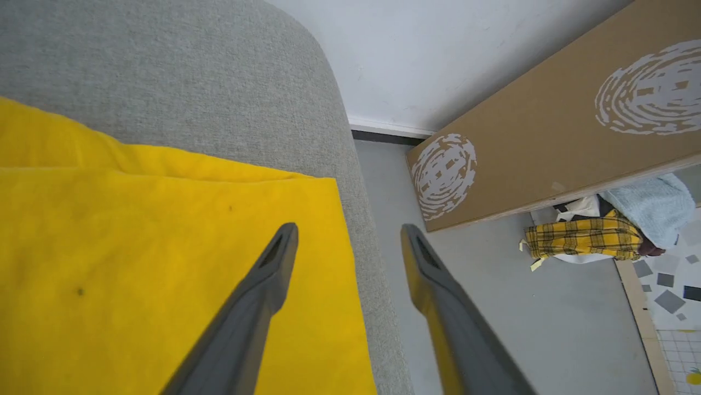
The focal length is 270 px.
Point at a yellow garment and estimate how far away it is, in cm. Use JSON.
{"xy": [164, 263], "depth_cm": 11.3}
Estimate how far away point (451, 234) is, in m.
0.790
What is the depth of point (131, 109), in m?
0.156
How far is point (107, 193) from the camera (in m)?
0.108
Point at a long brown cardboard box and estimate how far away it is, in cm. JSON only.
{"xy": [547, 131], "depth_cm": 48.8}
